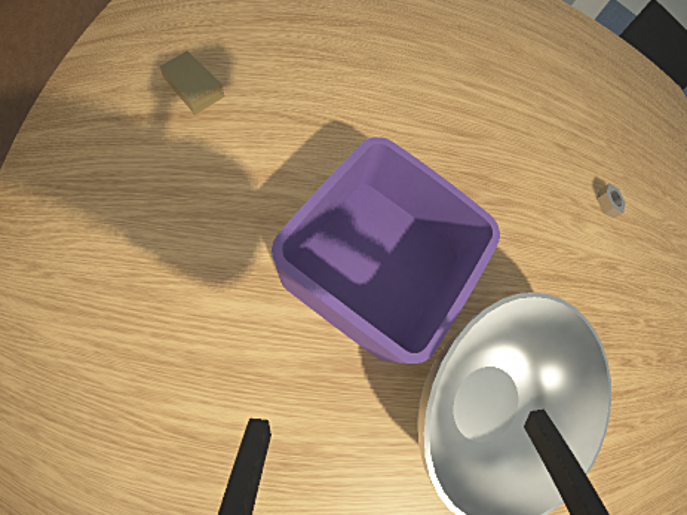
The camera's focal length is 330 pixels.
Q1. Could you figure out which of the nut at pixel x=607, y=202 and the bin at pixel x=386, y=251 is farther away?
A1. the nut

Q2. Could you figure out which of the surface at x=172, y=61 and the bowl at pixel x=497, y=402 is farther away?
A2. the surface at x=172, y=61

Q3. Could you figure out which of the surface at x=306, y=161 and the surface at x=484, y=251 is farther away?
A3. the surface at x=306, y=161

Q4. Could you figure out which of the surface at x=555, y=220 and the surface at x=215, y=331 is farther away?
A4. the surface at x=555, y=220

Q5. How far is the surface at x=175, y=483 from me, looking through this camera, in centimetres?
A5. 17.2 cm

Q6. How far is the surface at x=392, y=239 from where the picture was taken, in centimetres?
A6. 23.8 cm

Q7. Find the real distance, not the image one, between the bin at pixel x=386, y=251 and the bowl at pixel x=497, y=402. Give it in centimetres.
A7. 14.2 cm

